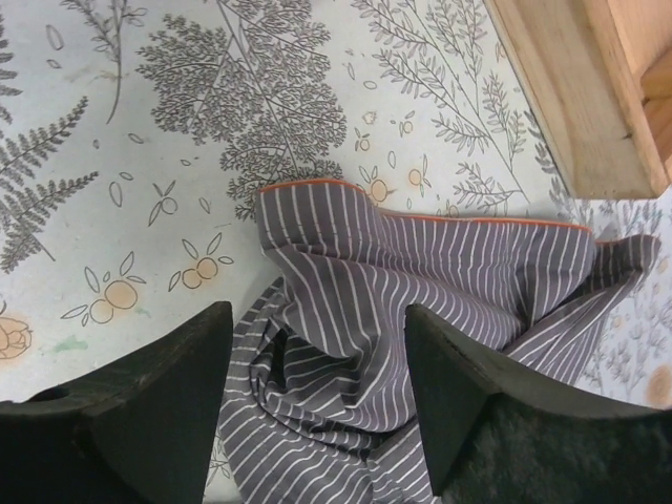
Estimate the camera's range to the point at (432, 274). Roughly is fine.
248 mm.
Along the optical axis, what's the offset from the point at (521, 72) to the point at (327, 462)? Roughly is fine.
-55 mm.
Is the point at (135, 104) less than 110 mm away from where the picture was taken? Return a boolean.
False
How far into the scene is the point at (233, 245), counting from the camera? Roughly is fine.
205 mm.
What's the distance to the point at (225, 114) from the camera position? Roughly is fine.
197 mm.
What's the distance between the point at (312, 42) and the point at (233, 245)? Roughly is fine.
101 mm.
